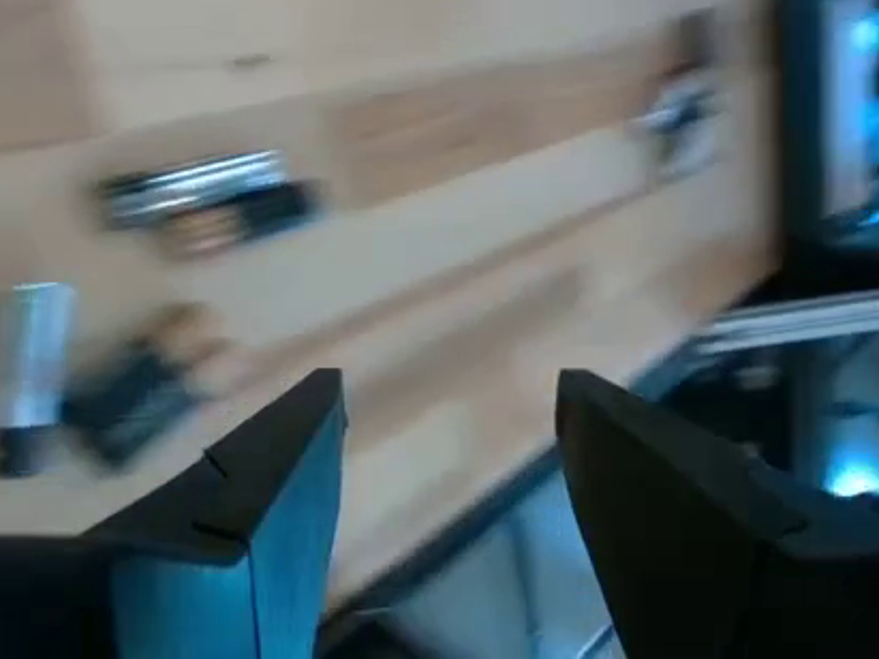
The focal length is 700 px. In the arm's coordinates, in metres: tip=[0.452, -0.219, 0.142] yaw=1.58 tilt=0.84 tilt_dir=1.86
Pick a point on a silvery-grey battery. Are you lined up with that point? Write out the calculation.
Silvery-grey battery: at (37, 309)
Spot straight below the gripper: (94, 311)
Offset right in the picture ~ -0.015 m
Offset up in the picture ~ 0.002 m
Picture right, in the arm's axes = (cos(yaw), sin(yaw)) = (cos(1.58), sin(1.58)) = (-0.009, 1.000)
Picture up, in the arm's axes = (-sin(yaw), cos(yaw)) = (-1.000, -0.009)
Move = offset right * picture right + offset up * picture up = -0.015 * (-0.009, 1.000) + 0.002 * (-1.000, -0.009) = (-0.002, -0.015) m
Goal = tip + move = (0.452, -0.219) + (-0.002, -0.015) = (0.450, -0.234) m
Distance to move = sqrt((-0.002)**2 + (-0.015)**2) = 0.015 m
Lined up (within 0.02 m)? 0.015 < 0.02, so yes
